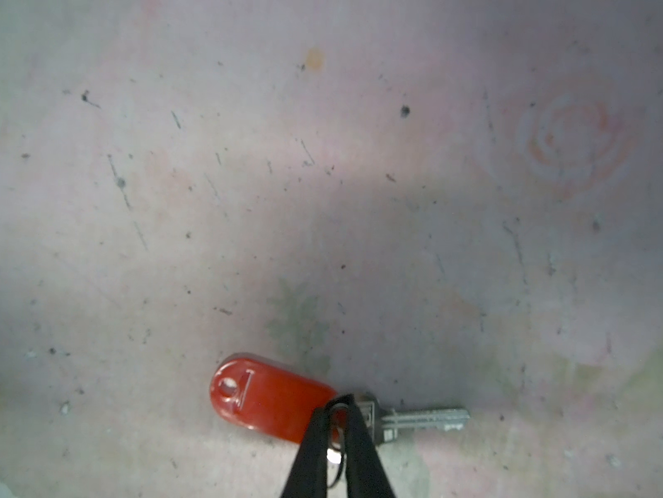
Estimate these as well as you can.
The range from the camera to the red key at <268, 399> is 9.6 centimetres.
The silver blade at <428, 419> is at a depth of 10.1 centimetres.
The spot at pixel <597, 448> is at a depth of 10.3 centimetres.
A string stretched from the spot at pixel <643, 105> to the silver blade at <428, 419> would measure 12.3 centimetres.
The red key at <268, 399> and the spot at pixel <597, 448> are 12.6 centimetres apart.
